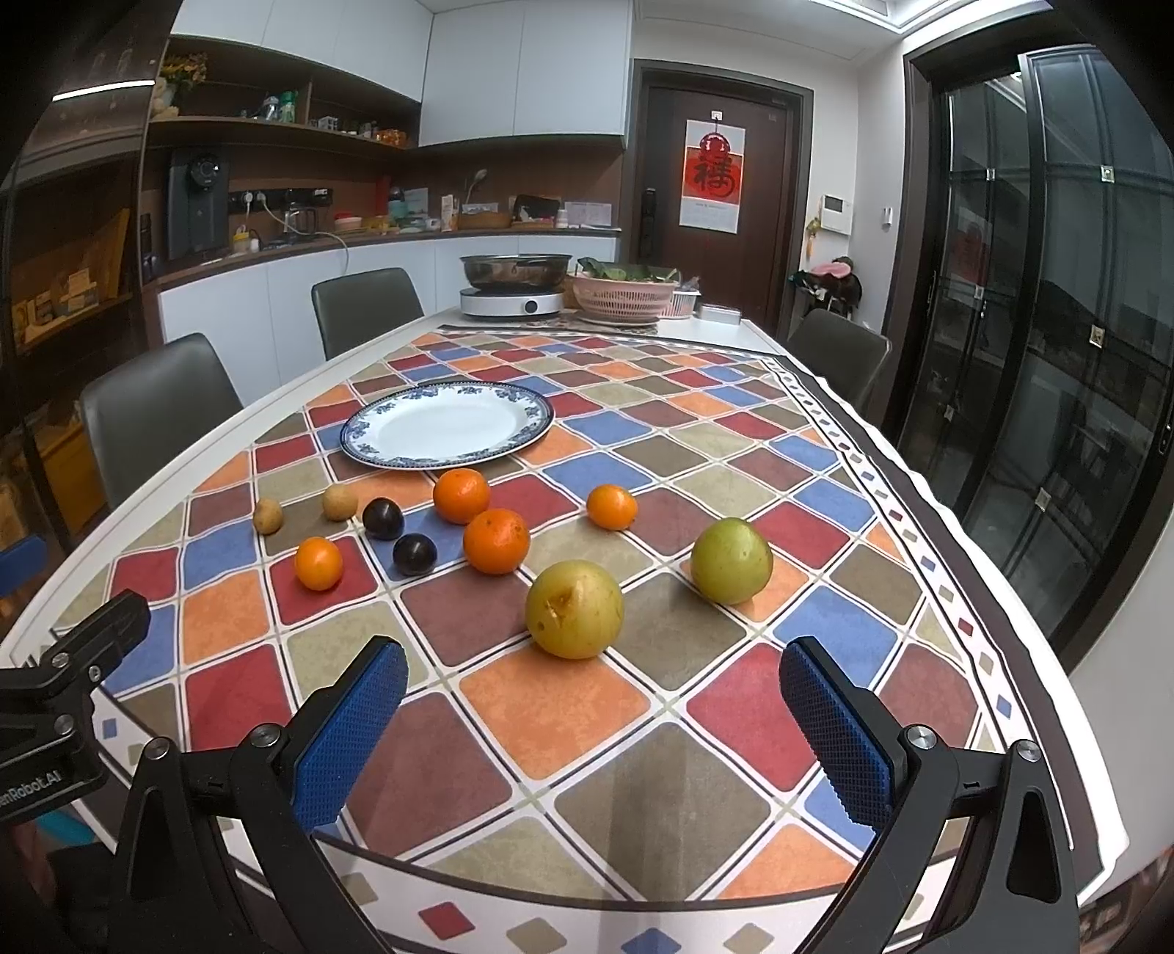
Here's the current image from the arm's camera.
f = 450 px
Question: After swapping the yellow-green fruit seen at x=572, y=601 with the small brown fruit seen at x=266, y=514, is the yellow-green fruit seen at x=572, y=601 on the left or right side of the small brown fruit seen at x=266, y=514, as seen by the camera?
Answer: left

Question: Which direction, left or right from the camera's perspective, does the small brown fruit seen at x=266, y=514 travel if someone pushes it directly away from the yellow-green fruit seen at x=572, y=601?
Answer: left

